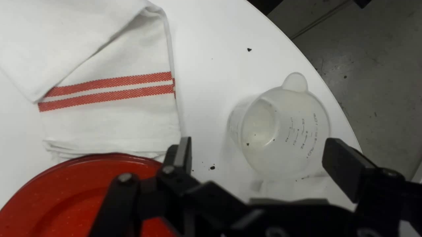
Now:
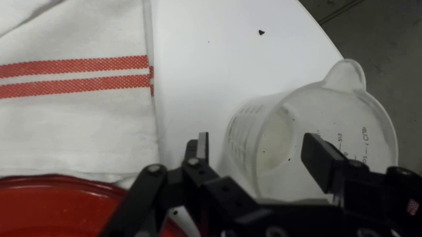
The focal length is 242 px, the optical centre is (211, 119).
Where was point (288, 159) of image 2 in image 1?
[273, 139]
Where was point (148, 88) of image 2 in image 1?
[172, 93]
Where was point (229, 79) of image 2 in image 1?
[228, 84]
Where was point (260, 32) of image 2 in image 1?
[248, 49]
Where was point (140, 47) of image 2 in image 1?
[166, 66]
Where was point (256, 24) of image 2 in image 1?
[245, 43]
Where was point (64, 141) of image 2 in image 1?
[119, 131]
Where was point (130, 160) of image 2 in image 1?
[162, 143]
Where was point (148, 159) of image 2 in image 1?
[174, 142]
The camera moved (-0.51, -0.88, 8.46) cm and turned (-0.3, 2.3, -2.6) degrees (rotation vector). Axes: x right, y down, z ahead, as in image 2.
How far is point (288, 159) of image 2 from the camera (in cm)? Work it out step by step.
Match in image 1: (273, 139)
Lens distortion: small
With the camera's turn undone = (273, 139) rotated by (0.3, -2.3, 2.6) degrees = (262, 140)
Parallax in x = 262 − 288 = -26 px
Pixels from centre = 262 − 211 = 51 px
Depth = (focal length × move right − pixels from centre × move ahead) / parallax = (242 × (-0.51) − 51 × 8.46) / (-26) = (-123.42 − 431.46) / (-26) = -554.88 / (-26) = 21.3 cm
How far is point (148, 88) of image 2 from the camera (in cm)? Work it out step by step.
Match in image 1: (172, 93)
Lens distortion: small
With the camera's turn undone = (172, 93) rotated by (0.3, -2.3, 2.6) degrees = (163, 90)
Parallax in x = 163 − 148 = 15 px
Pixels from centre = 163 − 211 = -48 px
Depth = (focal length × move right − pixels from centre × move ahead) / parallax = (242 × (-0.51) − (-48) × 8.46) / 15 = (-123.42 − (-406.08)) / 15 = 282.66 / 15 = 18.8 cm
